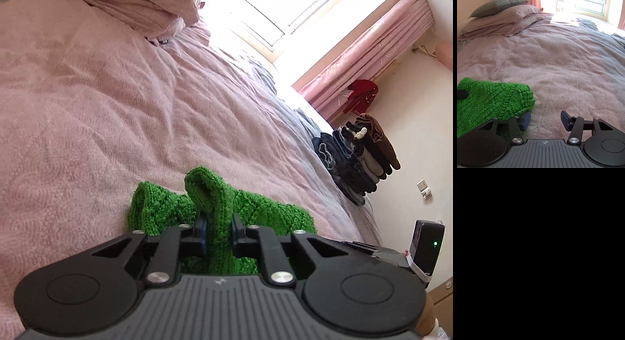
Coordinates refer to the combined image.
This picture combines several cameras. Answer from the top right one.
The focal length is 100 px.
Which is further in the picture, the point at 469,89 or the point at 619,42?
the point at 619,42

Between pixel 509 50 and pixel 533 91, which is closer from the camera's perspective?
pixel 533 91

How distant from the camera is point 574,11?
1.713 meters

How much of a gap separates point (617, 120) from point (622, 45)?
1.978ft

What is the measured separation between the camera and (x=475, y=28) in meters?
0.576

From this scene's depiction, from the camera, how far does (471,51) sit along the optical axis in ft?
1.476

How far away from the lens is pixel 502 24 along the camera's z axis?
20.39 inches

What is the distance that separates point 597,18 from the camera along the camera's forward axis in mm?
1590

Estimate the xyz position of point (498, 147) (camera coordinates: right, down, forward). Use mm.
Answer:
(-27, 38, 46)

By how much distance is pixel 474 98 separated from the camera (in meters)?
0.153

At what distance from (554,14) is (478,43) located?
34.18 inches

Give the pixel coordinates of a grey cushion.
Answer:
(496, 5)

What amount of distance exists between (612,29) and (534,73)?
965mm

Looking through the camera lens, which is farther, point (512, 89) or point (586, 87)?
point (586, 87)

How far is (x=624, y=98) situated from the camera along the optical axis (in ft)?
0.582

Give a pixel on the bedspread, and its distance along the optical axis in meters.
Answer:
(565, 64), 0.311 meters

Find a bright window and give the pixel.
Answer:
[588,6]

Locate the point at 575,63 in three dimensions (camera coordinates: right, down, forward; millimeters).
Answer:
(116, -71, 311)

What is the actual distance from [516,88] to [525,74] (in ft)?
0.442

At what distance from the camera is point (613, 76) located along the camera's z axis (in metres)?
0.246
